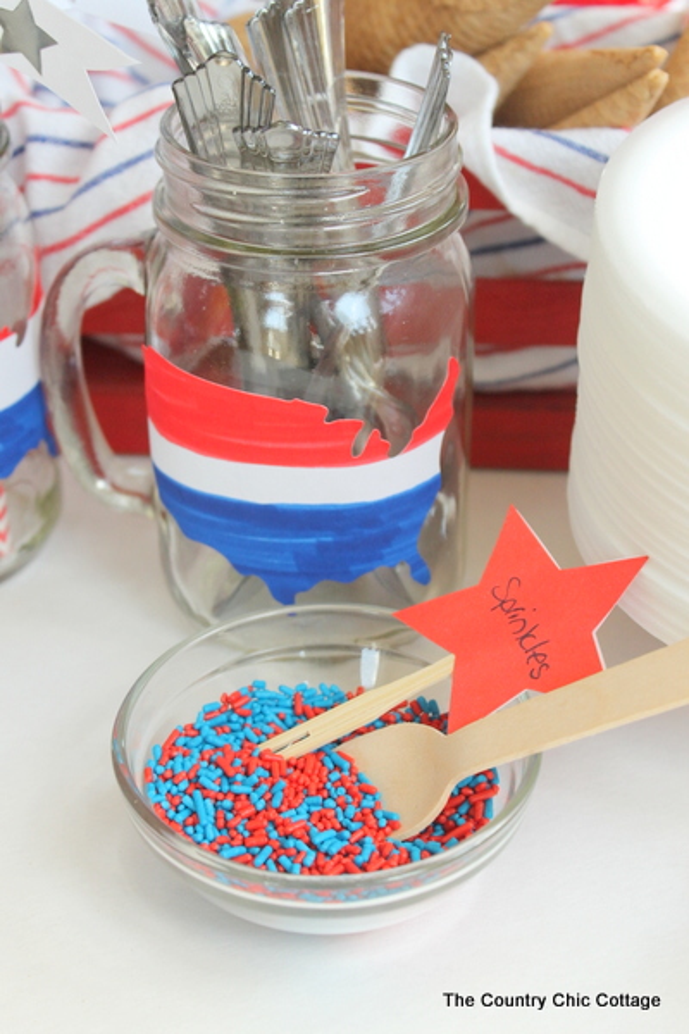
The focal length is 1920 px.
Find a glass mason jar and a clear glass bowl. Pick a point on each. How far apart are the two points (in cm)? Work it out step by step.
Glass mason jar: pixel (291, 369), depth ≈ 44.5 cm
Clear glass bowl: pixel (291, 664), depth ≈ 46.6 cm
Offset in the image plane ≈ 7.0 cm
Depth offset = 46.6 − 44.5 = 2.1 cm
Distance = √(offset in the image plane² + depth offset²) = √(7.0² + 2.1²) = 7.3 cm
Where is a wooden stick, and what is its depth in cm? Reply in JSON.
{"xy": [357, 712], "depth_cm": 43.7}
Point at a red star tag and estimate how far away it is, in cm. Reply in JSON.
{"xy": [521, 622], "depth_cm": 43.2}
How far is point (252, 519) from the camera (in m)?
0.46
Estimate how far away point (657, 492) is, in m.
0.41
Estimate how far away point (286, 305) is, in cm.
43.9
